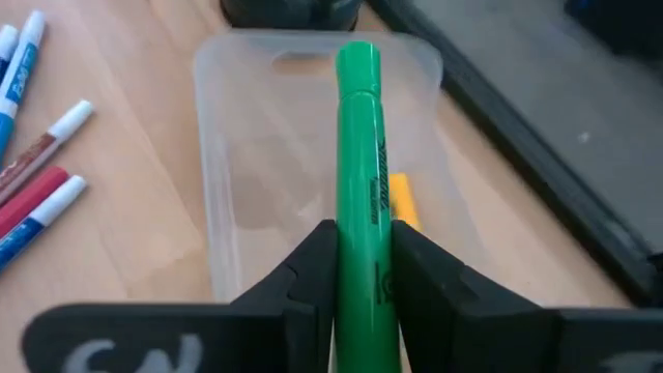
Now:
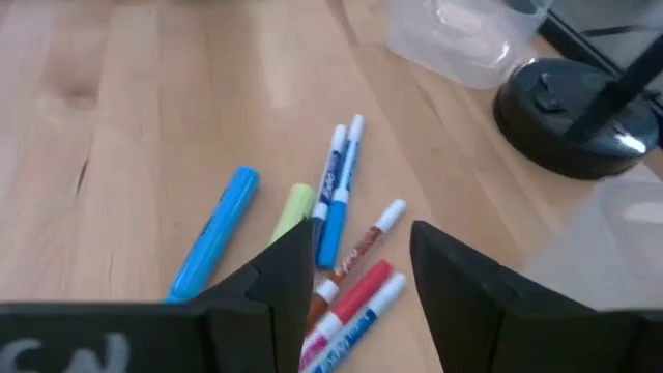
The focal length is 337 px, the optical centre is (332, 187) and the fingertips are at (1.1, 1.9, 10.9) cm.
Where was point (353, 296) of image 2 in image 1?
[10, 210]
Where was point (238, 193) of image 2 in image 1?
out of view
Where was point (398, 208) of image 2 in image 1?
[82, 111]
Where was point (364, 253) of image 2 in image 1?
[28, 162]
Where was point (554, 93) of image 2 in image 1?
out of view
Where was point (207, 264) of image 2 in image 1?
out of view
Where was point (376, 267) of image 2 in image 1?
[46, 176]
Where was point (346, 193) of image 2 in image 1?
[8, 102]
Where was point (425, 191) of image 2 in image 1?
[125, 88]
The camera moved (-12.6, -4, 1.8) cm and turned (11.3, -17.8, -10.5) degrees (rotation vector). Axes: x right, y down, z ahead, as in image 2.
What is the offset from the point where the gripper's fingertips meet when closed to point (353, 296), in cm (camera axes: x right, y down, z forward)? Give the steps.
Match in image 1: (10, 210)
Lens distortion: small
With the camera's turn undone = (10, 210) rotated by (-11.3, 17.8, 10.5) degrees = (161, 227)
Disparity in x = 161 - 353 = -192 px
Pixels from centre = 161 - 332 = -171 px
Depth = (focal length · move right - pixels from centre · move ahead) / disparity = (337 · (-12.6) - (-171) · 1.8) / (-192) = (-4246.2 - (-307.8)) / (-192) = -3938.4 / (-192) = 20.5 cm
Right of the camera = (x - centre x) · depth / focal length = (353 - 332) · 20.5 / 337 = 1.3 cm
Down from the camera = (y - centre y) · depth / focal length = (296 - 187) · 20.5 / 337 = 6.6 cm
From the fingertips = (right, down, depth) - fingertips = (1.3, 6.6, 20.5) - (1.1, 1.9, 10.9) = (0.2, 4.7, 9.6) cm
Between the fingers? no
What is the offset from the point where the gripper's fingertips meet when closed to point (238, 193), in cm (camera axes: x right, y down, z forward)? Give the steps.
Match in image 1: out of view, so can't triangulate
Estimated depth ≈ 22.8 cm
Right of the camera = (x - centre x) · depth / focal length = (238 - 332) · 22.8 / 337 = -6.4 cm
Down from the camera = (y - centre y) · depth / focal length = (193 - 187) · 22.8 / 337 = 0.4 cm
From the fingertips = (right, down, depth) - fingertips = (-6.4, 0.4, 22.8) - (1.1, 1.9, 10.9) = (-7.5, -1.5, 11.9) cm
Between the fingers? no
